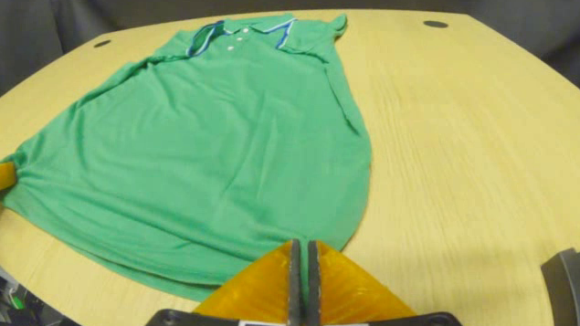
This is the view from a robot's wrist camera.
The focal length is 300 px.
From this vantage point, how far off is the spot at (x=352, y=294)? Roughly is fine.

Around 0.10 meters.

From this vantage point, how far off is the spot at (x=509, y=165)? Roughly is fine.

Around 0.21 meters.

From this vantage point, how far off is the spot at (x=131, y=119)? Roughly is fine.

Around 0.31 meters.

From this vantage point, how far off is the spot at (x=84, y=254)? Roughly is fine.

Around 0.18 meters.

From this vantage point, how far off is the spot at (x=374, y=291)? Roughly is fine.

Around 0.10 meters.

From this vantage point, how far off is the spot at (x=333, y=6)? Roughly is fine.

Around 0.61 meters.

